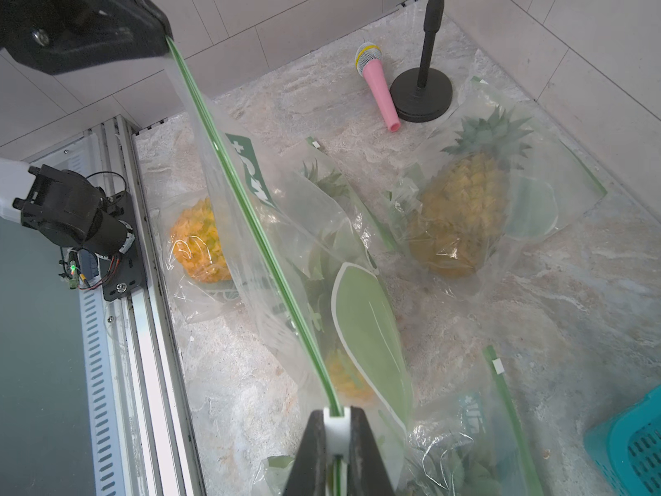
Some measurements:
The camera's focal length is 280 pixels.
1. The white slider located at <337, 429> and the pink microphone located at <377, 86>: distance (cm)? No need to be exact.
56 cm
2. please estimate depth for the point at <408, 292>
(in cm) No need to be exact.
41 cm
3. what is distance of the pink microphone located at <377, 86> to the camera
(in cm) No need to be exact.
53 cm
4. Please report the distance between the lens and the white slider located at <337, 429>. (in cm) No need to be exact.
8 cm
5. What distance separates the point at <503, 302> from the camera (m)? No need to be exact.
0.38 m
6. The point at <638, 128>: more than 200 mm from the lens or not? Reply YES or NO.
YES
